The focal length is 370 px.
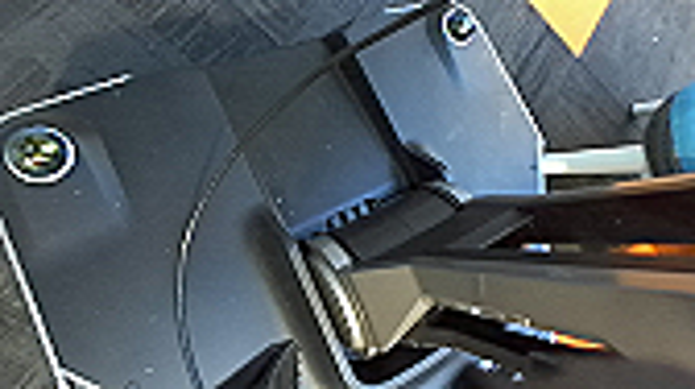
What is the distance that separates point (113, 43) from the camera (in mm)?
631

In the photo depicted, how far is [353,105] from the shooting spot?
1.618ft

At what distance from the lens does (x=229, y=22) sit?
27.74 inches

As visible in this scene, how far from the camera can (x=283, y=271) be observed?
1.276ft

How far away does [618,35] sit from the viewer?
3.535 ft

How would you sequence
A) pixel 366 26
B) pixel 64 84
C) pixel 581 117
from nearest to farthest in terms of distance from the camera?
pixel 366 26
pixel 64 84
pixel 581 117

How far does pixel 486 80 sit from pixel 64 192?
54.2 cm

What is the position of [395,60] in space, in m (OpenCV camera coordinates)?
(0.071, -0.196, 0.501)

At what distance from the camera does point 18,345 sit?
0.54 m

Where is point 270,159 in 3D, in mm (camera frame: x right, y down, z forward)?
(-86, -55, 445)

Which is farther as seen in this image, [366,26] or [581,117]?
[581,117]

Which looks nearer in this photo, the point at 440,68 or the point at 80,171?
the point at 80,171

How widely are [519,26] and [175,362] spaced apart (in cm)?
104.9

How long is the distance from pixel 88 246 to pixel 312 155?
25.3cm

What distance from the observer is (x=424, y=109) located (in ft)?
1.64

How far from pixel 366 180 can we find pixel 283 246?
0.479ft

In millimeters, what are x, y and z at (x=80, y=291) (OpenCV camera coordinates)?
(-244, 81, 343)

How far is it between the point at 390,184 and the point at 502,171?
0.17m

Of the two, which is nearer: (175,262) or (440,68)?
(175,262)

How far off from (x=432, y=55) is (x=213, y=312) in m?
0.43

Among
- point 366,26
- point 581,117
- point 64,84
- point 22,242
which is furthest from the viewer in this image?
point 581,117

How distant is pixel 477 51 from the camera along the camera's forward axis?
547 millimetres

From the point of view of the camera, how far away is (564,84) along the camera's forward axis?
98.2 centimetres
